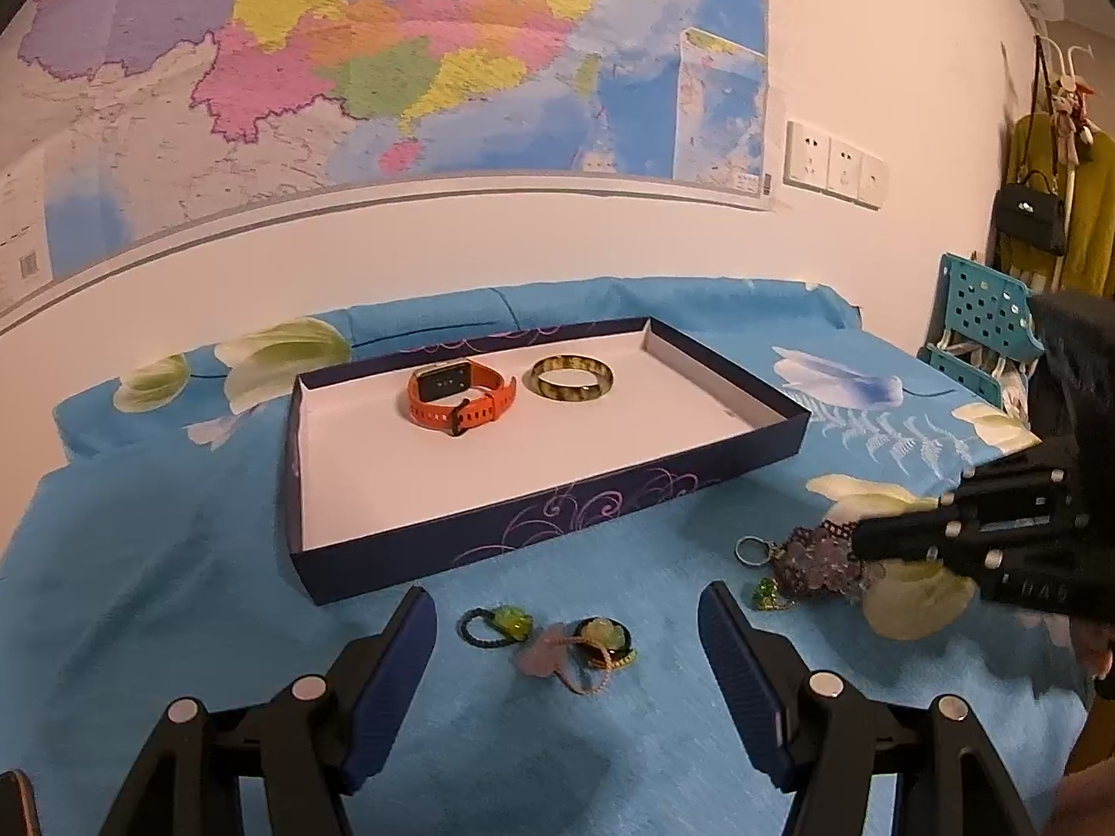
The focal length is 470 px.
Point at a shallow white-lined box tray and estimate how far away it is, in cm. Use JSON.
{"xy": [388, 499], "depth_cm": 23.5}
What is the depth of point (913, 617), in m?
0.18
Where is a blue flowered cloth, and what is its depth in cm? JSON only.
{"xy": [533, 826], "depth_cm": 11.5}
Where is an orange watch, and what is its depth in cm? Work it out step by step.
Position in the image: (439, 381)
Opposite edges: (409, 406), (516, 388)
Size in pixels = sqrt((516 - 409)^2 + (406 - 388)^2) = 109 px
True size: about 7.0 cm
Depth = focal length * true size / size in pixels = 470 * 7.0 / 109 = 30.2 cm
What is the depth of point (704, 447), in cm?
23.4
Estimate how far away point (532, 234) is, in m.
0.40
